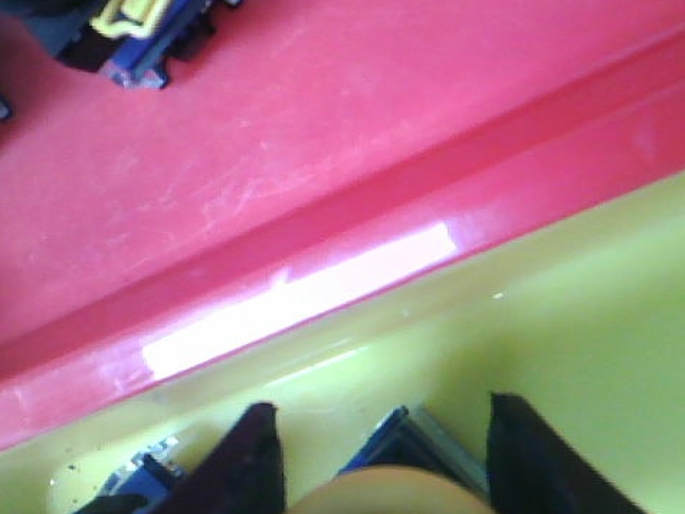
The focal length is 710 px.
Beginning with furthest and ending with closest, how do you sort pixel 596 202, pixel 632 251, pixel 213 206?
pixel 213 206, pixel 632 251, pixel 596 202

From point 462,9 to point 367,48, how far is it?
0.072ft

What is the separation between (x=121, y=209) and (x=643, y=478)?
13.6 cm

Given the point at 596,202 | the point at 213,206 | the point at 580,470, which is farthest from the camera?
the point at 213,206

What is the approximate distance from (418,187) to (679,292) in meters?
0.061

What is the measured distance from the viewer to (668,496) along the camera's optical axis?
0.150 meters

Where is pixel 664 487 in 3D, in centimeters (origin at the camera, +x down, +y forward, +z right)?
(5.0, 15.0, 6.9)

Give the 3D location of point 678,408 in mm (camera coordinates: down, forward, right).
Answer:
(32, 148, 71)

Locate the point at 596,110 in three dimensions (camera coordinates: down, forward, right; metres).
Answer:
(-0.026, 0.122, 0.044)

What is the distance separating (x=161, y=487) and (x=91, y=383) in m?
0.029

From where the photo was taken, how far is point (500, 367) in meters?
0.157

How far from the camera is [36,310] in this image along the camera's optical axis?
18.7 cm

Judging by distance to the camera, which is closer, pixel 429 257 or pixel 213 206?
pixel 429 257

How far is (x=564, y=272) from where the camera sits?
0.151m

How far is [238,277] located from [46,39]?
5.6 cm

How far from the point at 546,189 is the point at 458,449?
0.069 metres

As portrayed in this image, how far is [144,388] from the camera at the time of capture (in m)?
0.146

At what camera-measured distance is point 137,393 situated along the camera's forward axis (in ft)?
0.482

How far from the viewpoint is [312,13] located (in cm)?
15.9

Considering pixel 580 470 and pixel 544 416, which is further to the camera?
pixel 544 416

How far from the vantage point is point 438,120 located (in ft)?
0.506

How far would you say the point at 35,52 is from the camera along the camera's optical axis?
7.07 inches

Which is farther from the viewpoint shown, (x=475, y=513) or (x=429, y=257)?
(x=429, y=257)
